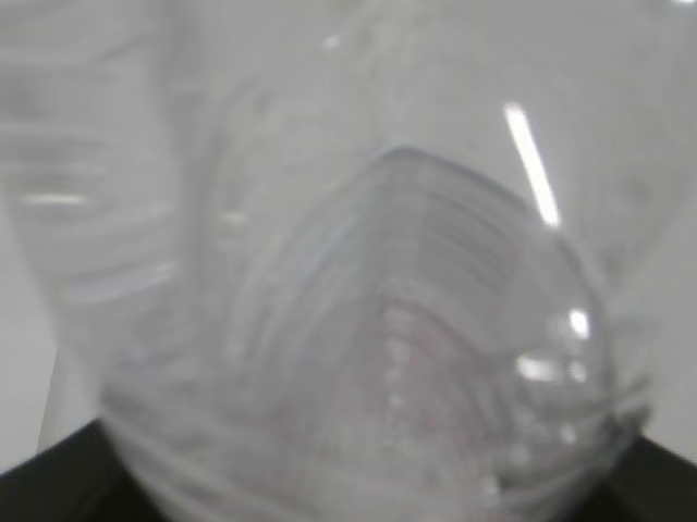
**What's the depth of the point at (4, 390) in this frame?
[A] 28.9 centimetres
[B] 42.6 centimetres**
B

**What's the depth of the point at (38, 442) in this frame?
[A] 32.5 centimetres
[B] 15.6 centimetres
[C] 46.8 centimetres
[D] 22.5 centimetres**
C

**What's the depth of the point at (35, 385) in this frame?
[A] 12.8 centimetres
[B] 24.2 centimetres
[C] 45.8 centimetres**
C

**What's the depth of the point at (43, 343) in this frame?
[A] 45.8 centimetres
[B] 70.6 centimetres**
A

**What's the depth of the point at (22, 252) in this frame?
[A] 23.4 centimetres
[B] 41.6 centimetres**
B

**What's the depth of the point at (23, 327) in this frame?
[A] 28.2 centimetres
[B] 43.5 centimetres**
B

